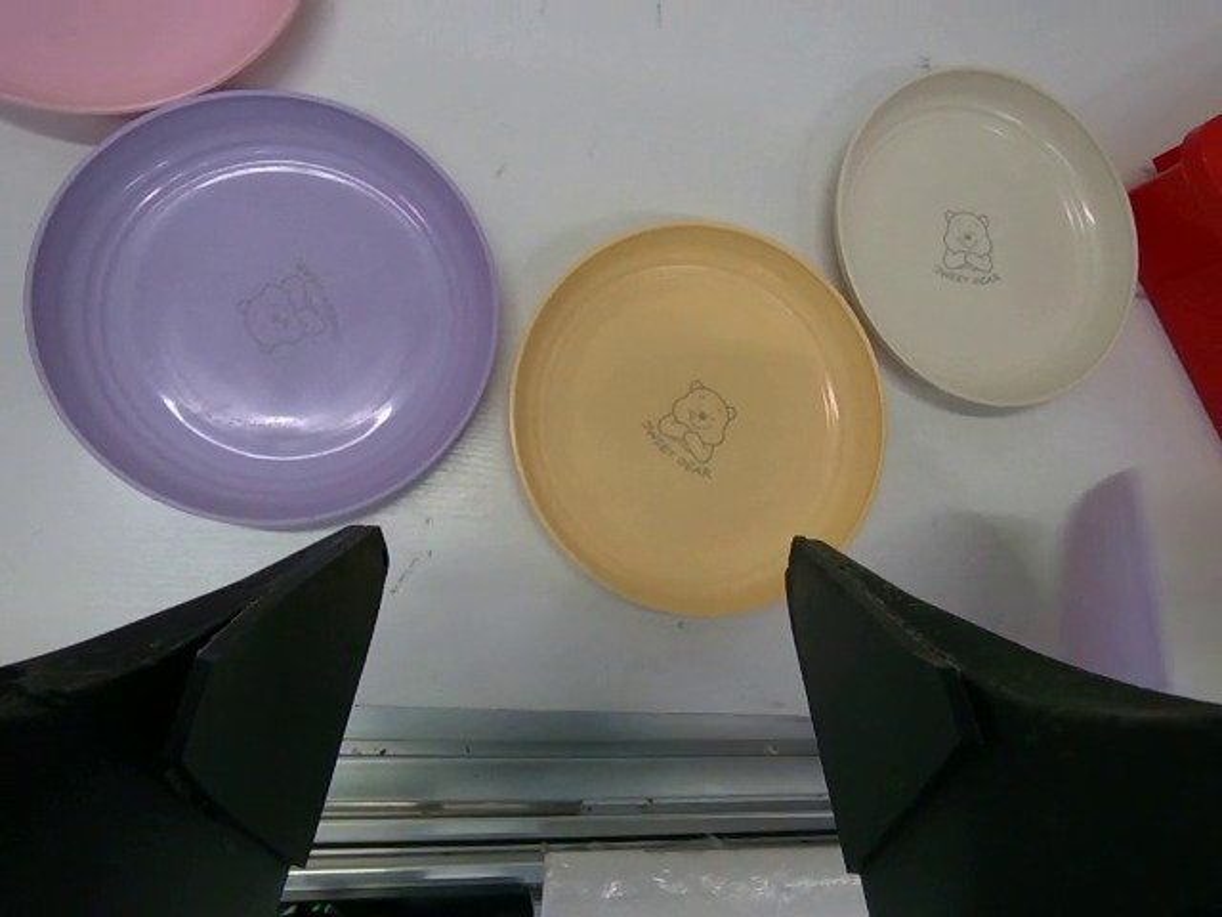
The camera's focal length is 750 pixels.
[request] Before the grasp: does the lilac plate near column 264, row 306 fit within a 370 mm grip aperture?
(a) Yes (b) No
[reply] a
[request] Judging from the image, how far is the yellow plate near column 697, row 415 from the red plastic bin near column 1177, row 205?
(a) 303 mm (b) 663 mm
[reply] a
[request] For this photo, is the lilac plate near column 264, row 306 or the red plastic bin near column 1177, row 205 closer to the camera?
(a) the red plastic bin (b) the lilac plate
[reply] b
